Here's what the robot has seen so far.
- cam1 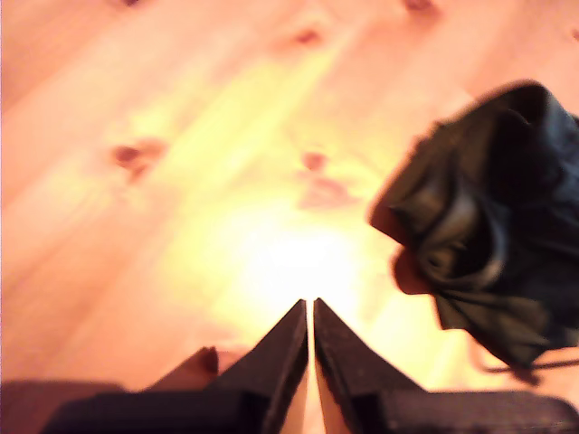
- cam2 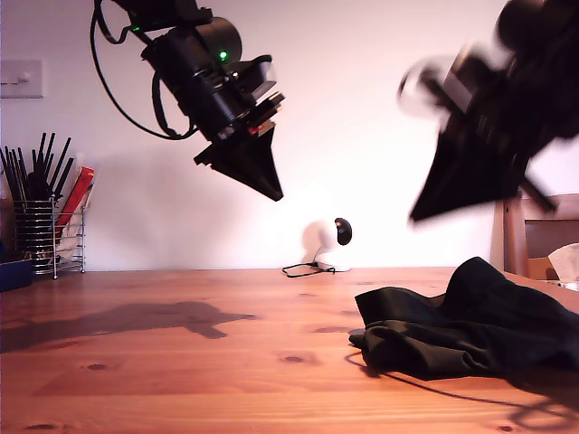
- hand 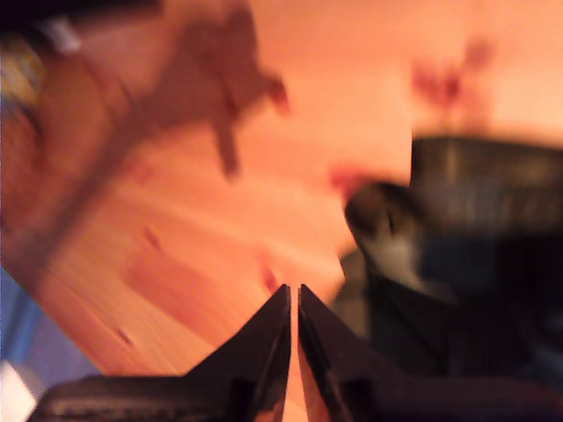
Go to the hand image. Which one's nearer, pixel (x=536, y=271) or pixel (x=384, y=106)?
pixel (x=536, y=271)
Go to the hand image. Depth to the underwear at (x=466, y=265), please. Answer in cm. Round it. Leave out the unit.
22
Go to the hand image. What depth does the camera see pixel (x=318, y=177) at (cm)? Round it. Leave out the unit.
29
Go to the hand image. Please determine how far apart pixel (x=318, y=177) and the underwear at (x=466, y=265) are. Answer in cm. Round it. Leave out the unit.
12
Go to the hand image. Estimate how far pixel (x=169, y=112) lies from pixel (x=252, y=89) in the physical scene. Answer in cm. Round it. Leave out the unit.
12
